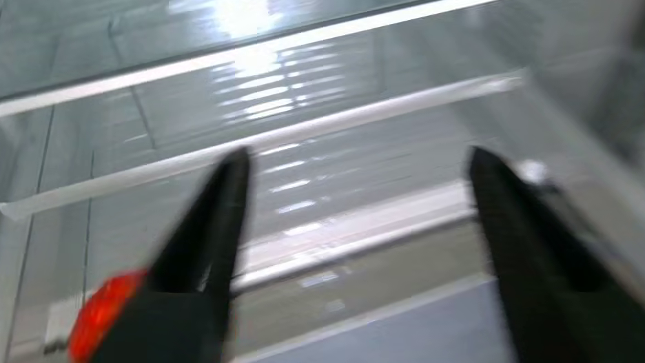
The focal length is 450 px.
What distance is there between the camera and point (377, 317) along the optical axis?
1.297 feet

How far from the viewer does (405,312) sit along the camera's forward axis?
1.316 ft

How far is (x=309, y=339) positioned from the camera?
0.39m

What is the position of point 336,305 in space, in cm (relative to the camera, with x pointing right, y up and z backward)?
(1.2, -10.8, -39.7)

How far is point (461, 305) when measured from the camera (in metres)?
0.41

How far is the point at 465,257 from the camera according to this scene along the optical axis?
1.361 feet

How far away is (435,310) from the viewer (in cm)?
40.7

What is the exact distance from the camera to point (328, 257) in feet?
1.38

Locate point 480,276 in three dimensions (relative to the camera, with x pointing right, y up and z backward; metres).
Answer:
(0.141, -0.085, -0.403)

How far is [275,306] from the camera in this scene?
0.40 m

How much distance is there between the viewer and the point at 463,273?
1.330ft
